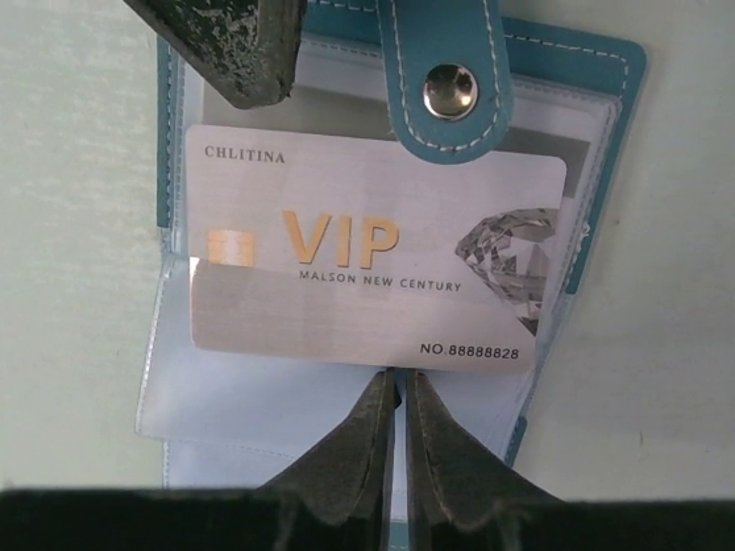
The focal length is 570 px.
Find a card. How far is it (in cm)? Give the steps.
Location: (373, 256)
Endpoints: (189, 236), (559, 269)
Span in the image = sqrt((559 - 189)^2 + (269 - 236)^2) = 371 px
Physical span: about 8.7 cm
Distance = focal length * physical span / span in the image = 570 * 8.7 / 371 = 13.4 cm
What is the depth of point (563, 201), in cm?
13.8
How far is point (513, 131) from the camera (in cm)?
13.0
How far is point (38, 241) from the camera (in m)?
0.145
